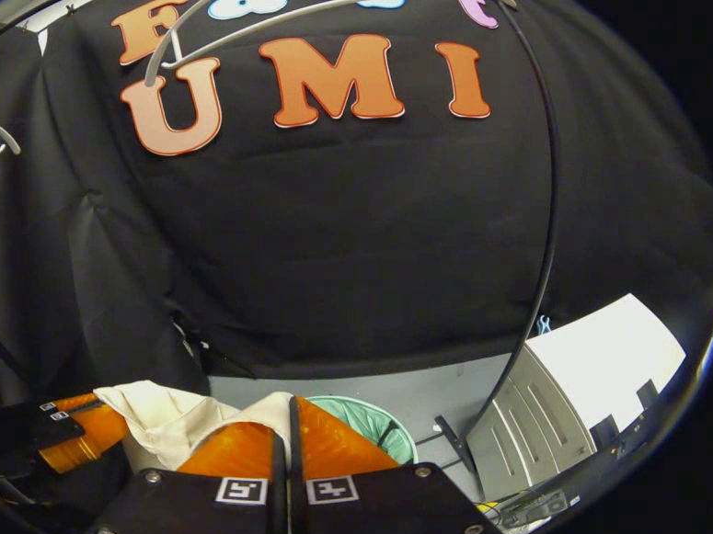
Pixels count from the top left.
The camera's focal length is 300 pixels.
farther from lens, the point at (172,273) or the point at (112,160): The point at (172,273)
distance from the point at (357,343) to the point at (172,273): 68.8 cm
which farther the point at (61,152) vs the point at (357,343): The point at (357,343)
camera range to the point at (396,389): 103.6 cm
